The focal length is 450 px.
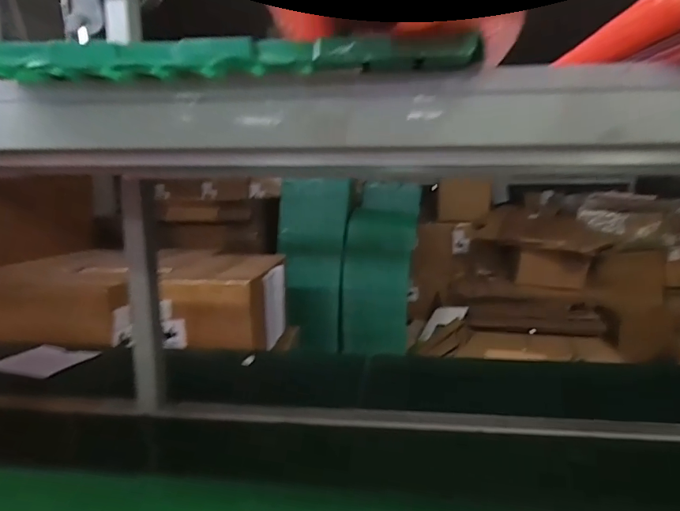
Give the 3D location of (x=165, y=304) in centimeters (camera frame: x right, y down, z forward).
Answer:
(-58.2, 16.3, 153.7)

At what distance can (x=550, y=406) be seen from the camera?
1.613 meters

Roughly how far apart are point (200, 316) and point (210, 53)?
4.210ft

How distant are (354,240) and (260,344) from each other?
3.802ft

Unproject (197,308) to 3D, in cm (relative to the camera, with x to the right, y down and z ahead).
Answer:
(-47.1, 17.8, 152.1)

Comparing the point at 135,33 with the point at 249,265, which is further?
the point at 249,265

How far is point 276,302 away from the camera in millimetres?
1852

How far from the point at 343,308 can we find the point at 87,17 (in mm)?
2202

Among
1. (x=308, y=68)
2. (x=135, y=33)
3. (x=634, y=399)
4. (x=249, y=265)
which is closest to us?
(x=308, y=68)

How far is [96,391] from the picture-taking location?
3.583 feet

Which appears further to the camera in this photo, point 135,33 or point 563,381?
point 563,381

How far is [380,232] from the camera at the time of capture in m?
2.624

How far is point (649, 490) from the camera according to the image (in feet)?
2.401

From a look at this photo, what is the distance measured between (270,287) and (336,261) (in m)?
0.848

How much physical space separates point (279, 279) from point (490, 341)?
1382 millimetres

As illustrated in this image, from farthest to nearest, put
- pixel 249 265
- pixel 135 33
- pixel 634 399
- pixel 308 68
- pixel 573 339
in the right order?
pixel 573 339
pixel 249 265
pixel 634 399
pixel 135 33
pixel 308 68

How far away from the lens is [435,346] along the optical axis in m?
2.572

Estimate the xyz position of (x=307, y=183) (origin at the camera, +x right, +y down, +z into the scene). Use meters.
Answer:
(-0.178, -0.406, 2.535)

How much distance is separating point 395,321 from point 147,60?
2.481m

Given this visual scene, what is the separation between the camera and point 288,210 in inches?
102.31

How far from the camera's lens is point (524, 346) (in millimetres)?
2498

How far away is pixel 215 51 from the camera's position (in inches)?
13.76

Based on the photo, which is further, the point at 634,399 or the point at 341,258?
the point at 341,258
